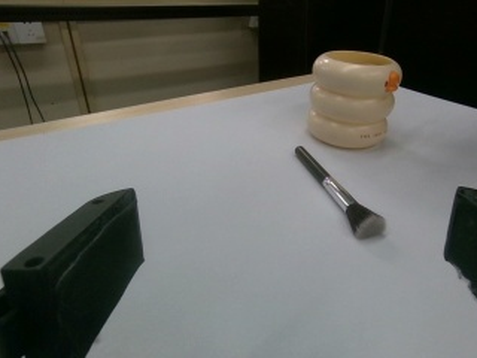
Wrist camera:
Of the brush and the holder, which is a longer way from the camera?
A) the brush B) the holder
B)
Tell me how wide the holder is.
A) 10 cm B) 7 cm C) 5 cm
A)
